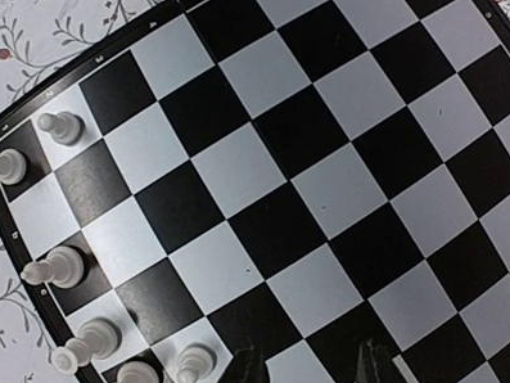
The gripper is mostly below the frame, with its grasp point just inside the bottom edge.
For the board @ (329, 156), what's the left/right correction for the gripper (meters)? right 0.010 m
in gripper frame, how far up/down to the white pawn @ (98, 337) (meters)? down 0.062 m
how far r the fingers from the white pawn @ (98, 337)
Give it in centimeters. approximately 12.3 cm
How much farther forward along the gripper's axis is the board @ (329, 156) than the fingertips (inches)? approximately 4.3 in
